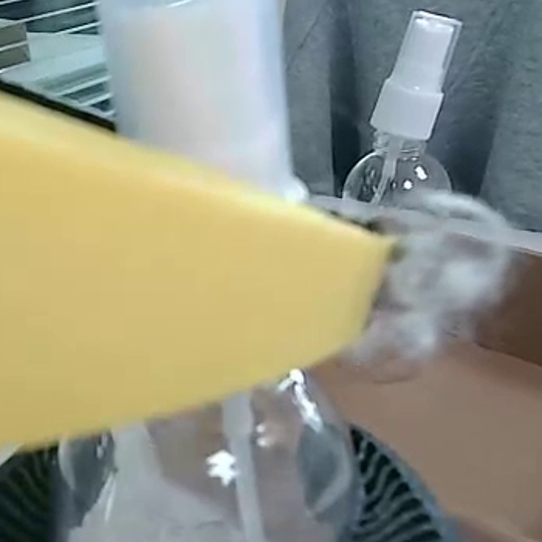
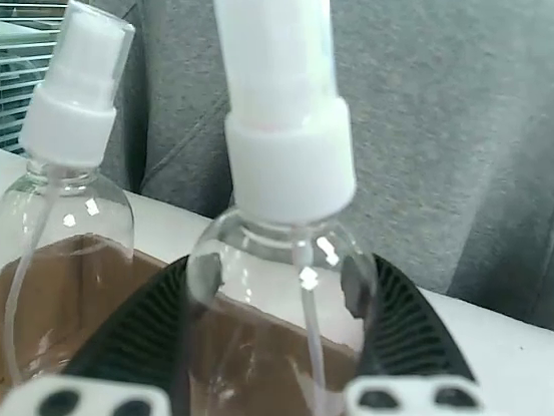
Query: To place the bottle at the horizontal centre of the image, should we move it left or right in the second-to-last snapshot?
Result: Left
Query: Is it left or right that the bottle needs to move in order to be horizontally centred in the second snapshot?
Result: Right
